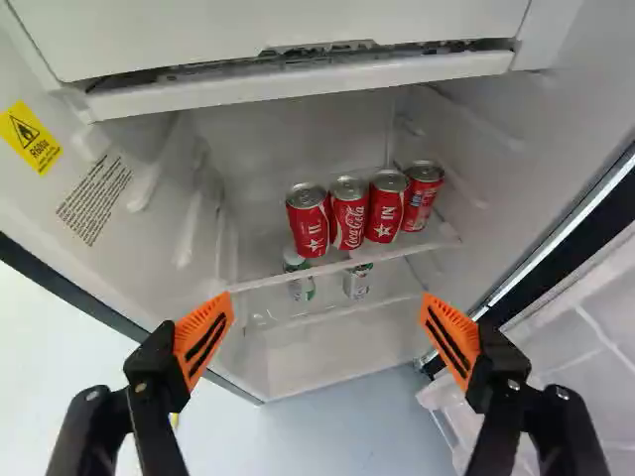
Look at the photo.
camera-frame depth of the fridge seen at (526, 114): 24.0 cm
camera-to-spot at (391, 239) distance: 37.4 cm
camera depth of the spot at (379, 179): 32.5 cm
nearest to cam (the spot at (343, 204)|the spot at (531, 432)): The spot at (531, 432)
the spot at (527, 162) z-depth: 25.2 cm
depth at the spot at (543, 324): 22.3 cm
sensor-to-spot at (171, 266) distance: 25.0 cm
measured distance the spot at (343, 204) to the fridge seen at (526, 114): 21.3 cm
